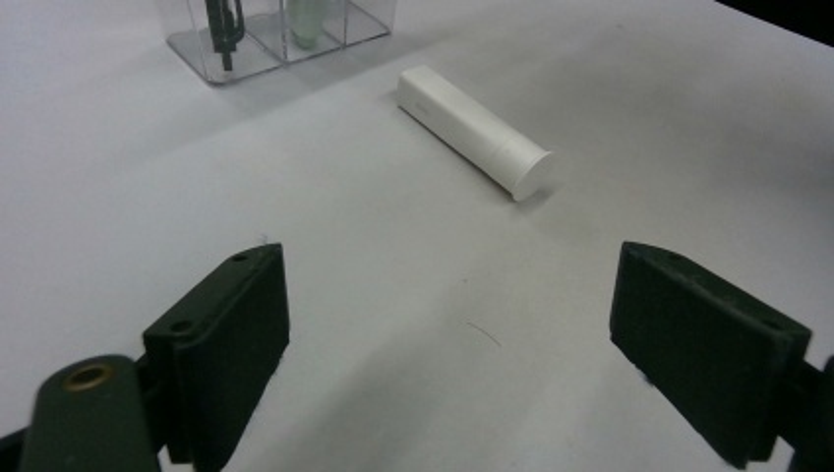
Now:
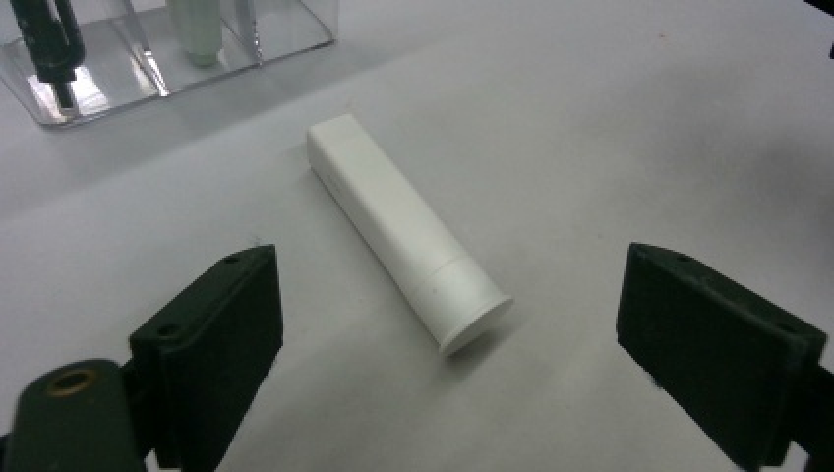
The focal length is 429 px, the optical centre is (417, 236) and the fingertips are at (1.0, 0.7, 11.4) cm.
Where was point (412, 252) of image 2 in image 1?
[487, 134]
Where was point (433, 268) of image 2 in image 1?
[502, 141]
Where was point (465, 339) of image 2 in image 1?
[530, 187]
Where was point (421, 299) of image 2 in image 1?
[496, 162]
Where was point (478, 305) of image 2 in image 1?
[533, 157]
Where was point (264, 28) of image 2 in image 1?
[348, 20]
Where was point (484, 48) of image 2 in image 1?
[497, 35]
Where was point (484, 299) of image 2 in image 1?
[535, 154]
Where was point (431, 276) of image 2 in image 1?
[501, 145]
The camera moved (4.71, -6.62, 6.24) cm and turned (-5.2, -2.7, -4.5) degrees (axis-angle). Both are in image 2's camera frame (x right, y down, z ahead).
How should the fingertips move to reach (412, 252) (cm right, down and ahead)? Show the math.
Match in image 1: (487, 134)
Lens distortion: small
Corrected for the turn = (487, 134) rotated by (5.2, 2.7, 4.5) degrees = (520, 98)
Parallax in y = 98 - 252 = -154 px
Pixels from centre = 98 - 236 = -138 px
Depth = (focal length * move down - pixels from centre * move ahead) / parallax = (429 * (-6.62) - (-138) * 6.24) / (-154) = (-2839.98 - (-861.12)) / (-154) = -1978.86 / (-154) = 12.8 cm
Right of the camera = (x - centre x) * depth / focal length = (412 - 417) * 12.8 / 429 = -0.1 cm
Down from the camera = (y - centre y) * depth / focal length = (252 - 236) * 12.8 / 429 = 0.5 cm
Offset = (right, down, depth) - fingertips = (-0.1, 0.5, 12.8) - (1.0, 0.7, 11.4) = (-1.1, -0.2, 1.4) cm
Would closing now pinch that exact spot? no
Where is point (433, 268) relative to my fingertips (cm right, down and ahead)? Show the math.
Match in image 1: (502, 141)
Lens distortion: small
Corrected for the turn = (502, 141) rotated by (5.2, 2.7, 4.5) degrees = (535, 106)
Parallax in y = 106 - 268 = -162 px
Pixels from centre = 106 - 236 = -130 px
Depth = (focal length * move down - pixels from centre * move ahead) / parallax = (429 * (-6.62) - (-130) * 6.24) / (-162) = (-2839.98 - (-811.2)) / (-162) = -2028.78 / (-162) = 12.5 cm
Right of the camera = (x - centre x) * depth / focal length = (433 - 417) * 12.5 / 429 = 0.5 cm
Down from the camera = (y - centre y) * depth / focal length = (268 - 236) * 12.5 / 429 = 0.9 cm
Offset = (right, down, depth) - fingertips = (0.5, 0.9, 12.5) - (1.0, 0.7, 11.4) = (-0.5, 0.2, 1.1) cm
Would closing now pinch that exact spot? maybe
